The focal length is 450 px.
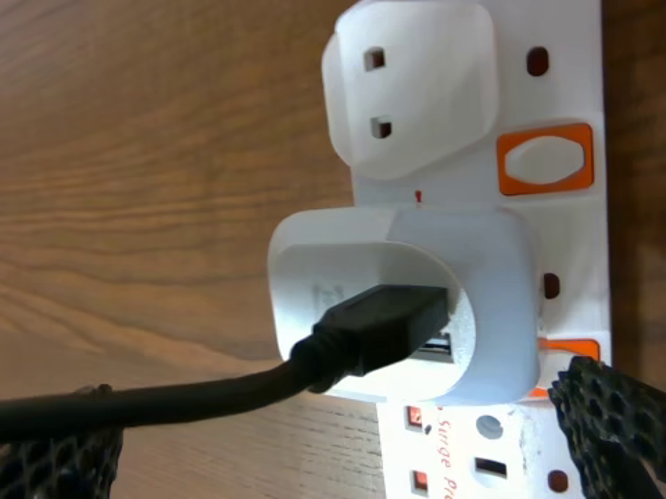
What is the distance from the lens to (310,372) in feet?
0.215

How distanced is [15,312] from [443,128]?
0.340 m

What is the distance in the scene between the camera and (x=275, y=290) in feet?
0.383

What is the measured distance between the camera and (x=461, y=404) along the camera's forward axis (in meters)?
0.105

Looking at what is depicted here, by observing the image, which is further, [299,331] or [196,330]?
[196,330]

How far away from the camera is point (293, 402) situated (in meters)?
0.198

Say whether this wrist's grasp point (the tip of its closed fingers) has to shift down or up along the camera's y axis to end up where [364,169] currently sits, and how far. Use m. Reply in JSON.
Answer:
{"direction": "up", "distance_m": 0.057}

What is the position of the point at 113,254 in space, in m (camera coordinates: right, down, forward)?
(-0.122, 0.003, 0.245)

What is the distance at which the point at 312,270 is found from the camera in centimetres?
10.9

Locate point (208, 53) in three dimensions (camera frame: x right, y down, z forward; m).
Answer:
(-0.052, -0.082, 0.184)

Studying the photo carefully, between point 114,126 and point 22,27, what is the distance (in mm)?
97

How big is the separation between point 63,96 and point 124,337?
0.457 ft

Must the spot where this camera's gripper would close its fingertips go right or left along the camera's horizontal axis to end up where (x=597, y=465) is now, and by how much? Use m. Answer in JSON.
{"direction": "right", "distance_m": 0.051}

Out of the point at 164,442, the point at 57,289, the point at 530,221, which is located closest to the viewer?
the point at 530,221

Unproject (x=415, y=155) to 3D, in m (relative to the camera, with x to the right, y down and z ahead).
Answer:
(0.022, -0.025, 0.123)

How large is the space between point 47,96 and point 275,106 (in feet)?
0.534

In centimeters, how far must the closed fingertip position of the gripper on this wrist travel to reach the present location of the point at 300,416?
10.9

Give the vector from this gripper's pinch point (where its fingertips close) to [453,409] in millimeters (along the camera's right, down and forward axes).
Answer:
(39, 14, 42)

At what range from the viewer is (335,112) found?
0.130m

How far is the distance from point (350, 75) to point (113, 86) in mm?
151

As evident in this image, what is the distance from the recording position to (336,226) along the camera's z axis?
10.6cm

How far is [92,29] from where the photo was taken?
0.219 meters

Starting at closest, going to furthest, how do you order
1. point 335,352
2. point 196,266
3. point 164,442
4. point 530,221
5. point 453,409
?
point 335,352, point 530,221, point 453,409, point 196,266, point 164,442

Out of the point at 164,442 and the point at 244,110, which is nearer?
the point at 244,110

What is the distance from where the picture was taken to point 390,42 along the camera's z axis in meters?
0.119

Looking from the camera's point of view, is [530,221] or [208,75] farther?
[208,75]

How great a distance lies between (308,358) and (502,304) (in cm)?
4.7
